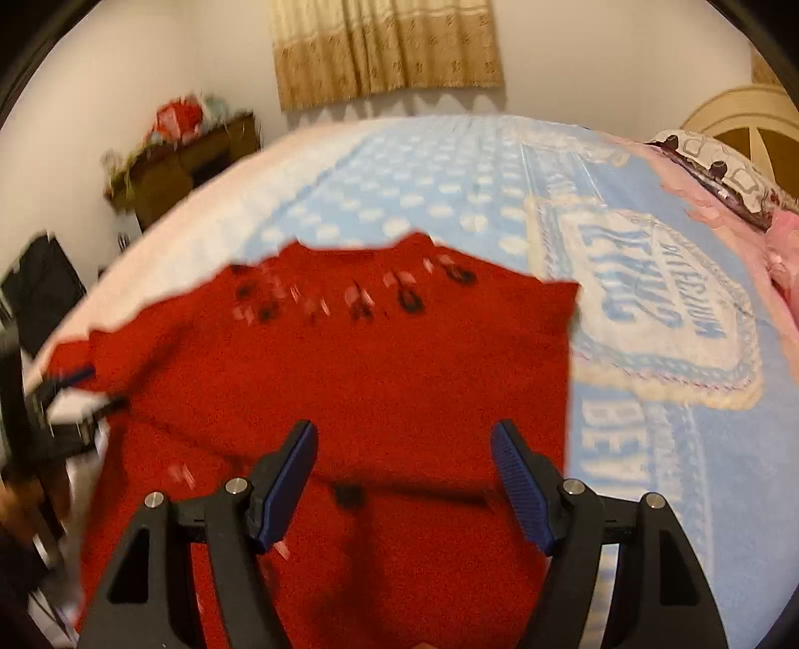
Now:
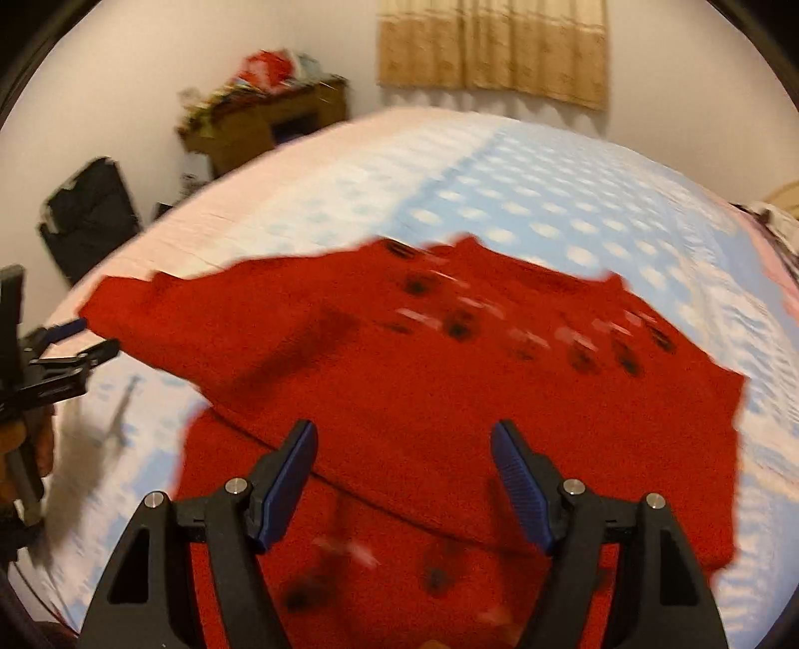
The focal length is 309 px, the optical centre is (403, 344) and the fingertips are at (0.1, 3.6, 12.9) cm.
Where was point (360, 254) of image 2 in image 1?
[215, 282]
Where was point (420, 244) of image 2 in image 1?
[258, 260]
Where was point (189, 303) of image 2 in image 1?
[112, 348]
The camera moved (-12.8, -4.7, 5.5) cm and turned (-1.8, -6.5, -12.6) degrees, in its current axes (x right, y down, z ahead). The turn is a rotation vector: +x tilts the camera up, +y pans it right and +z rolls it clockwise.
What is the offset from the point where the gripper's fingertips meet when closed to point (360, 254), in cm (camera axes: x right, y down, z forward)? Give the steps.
In image 1: (215, 282)
Lens distortion: too large to triangulate
Depth by eye ≈ 27.8 cm
Right of the camera ≈ -4.1 cm
Down from the camera ≈ -8.4 cm
From the fingertips = (right, down, depth) - fingertips = (-4.1, -8.4, 27.8) - (0.1, 3.6, 12.9) = (-4.2, -12.0, 14.9) cm
If I closed now, would that point be between the fingertips? no
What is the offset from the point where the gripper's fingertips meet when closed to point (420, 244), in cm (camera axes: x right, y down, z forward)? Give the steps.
In image 1: (258, 260)
Lens distortion: too large to triangulate
Depth by eye ≈ 30.0 cm
Right of the camera ≈ 1.6 cm
Down from the camera ≈ -10.1 cm
From the fingertips = (right, down, depth) - fingertips = (1.6, -10.1, 30.0) - (0.1, 3.6, 12.9) = (1.5, -13.7, 17.1) cm
If I closed now, would that point be between the fingertips? no
